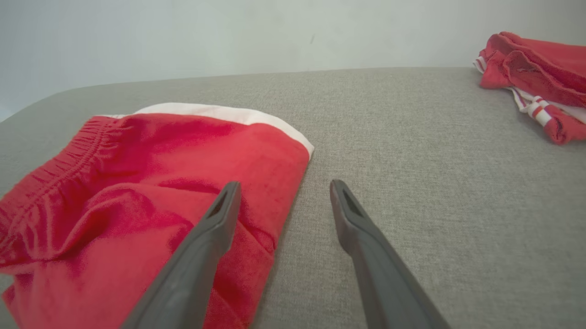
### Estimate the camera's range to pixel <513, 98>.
Around 0.217 m

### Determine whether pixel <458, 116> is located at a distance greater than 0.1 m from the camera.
Yes

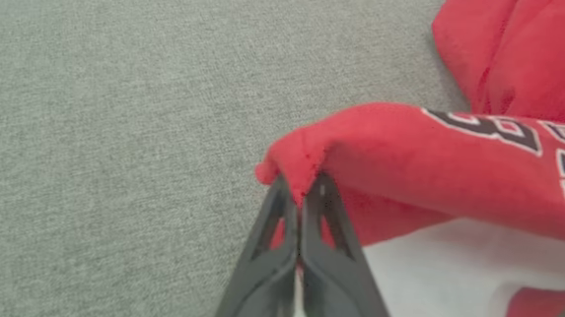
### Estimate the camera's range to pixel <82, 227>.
Around 0.160 m

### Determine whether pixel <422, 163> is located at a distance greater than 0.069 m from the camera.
Yes

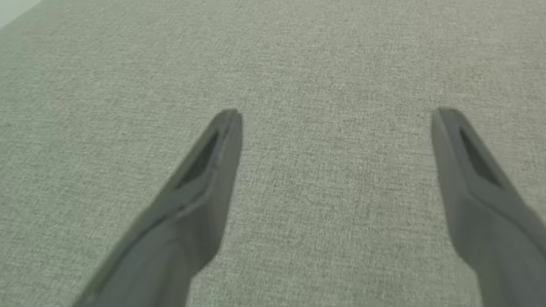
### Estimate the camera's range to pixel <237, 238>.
Around 0.215 m

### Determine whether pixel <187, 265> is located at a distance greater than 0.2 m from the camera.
No

